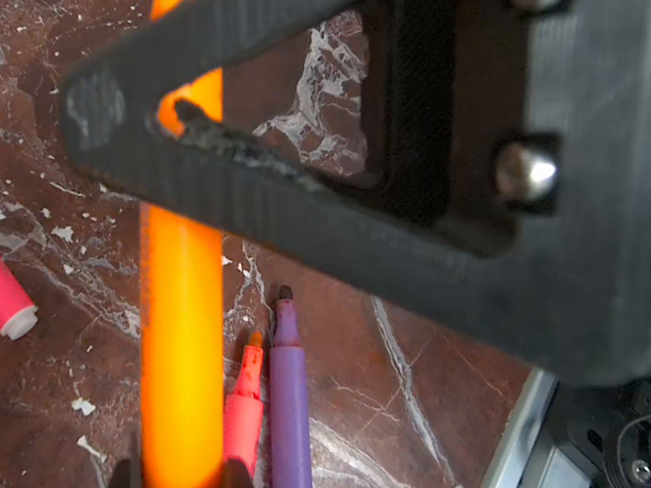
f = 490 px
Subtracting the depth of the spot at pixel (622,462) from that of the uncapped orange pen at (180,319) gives -19.4 cm.
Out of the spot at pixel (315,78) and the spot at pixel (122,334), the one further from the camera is the spot at pixel (315,78).
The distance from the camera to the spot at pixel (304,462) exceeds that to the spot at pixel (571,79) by 13.6 cm.
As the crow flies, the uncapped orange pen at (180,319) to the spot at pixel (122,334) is 12.9 cm.
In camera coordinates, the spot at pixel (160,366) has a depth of 8.0 cm.
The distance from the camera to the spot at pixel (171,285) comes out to 8.0 cm.
